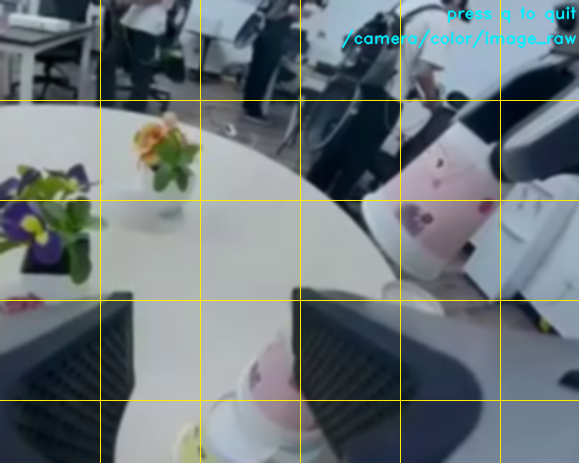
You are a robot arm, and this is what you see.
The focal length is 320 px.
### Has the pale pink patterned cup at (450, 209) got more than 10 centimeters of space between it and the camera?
yes

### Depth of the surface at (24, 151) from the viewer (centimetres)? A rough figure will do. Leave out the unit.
47

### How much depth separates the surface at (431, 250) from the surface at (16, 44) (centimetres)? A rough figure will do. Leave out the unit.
81

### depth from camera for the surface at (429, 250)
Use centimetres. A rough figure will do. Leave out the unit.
21

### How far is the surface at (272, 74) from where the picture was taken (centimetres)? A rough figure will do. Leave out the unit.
342

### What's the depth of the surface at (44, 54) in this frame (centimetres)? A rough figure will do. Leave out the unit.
195

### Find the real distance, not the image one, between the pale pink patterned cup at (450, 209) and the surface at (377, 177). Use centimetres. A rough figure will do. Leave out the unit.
210

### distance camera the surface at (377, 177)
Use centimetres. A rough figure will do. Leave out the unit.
220

